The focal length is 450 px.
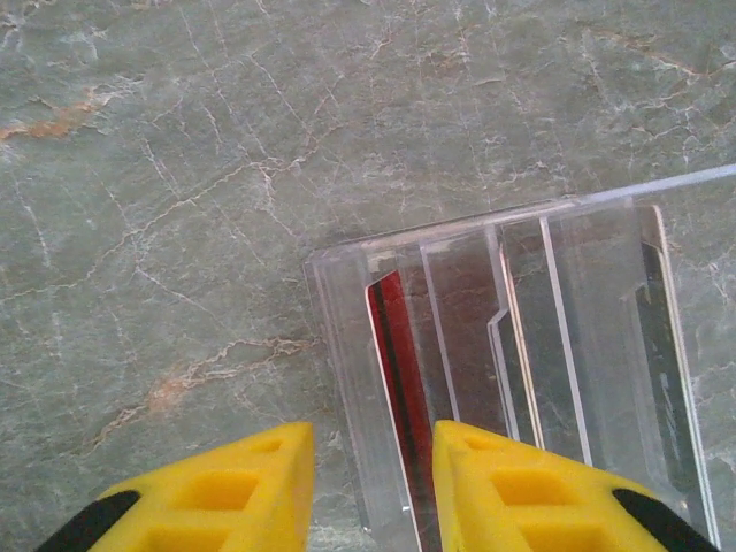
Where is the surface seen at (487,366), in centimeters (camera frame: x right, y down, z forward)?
(4.2, 3.4, 16.4)

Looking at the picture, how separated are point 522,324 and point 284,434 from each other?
0.108 m

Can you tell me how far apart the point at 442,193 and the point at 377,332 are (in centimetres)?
5.5

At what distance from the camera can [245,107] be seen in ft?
0.512

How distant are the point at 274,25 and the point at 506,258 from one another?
116 millimetres

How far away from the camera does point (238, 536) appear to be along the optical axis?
5.5 centimetres

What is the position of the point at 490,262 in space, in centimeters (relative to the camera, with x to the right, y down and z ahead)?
(4.3, -0.3, 16.3)

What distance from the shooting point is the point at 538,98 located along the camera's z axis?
0.163 meters

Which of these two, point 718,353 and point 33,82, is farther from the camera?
point 718,353

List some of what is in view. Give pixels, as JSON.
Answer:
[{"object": "clear stand", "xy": [575, 299]}]

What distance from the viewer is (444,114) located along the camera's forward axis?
0.528 ft

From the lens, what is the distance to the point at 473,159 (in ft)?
0.532

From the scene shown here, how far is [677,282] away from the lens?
0.169m

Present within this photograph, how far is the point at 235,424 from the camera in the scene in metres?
0.160

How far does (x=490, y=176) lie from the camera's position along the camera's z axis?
16.3 cm

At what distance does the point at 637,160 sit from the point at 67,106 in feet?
0.670
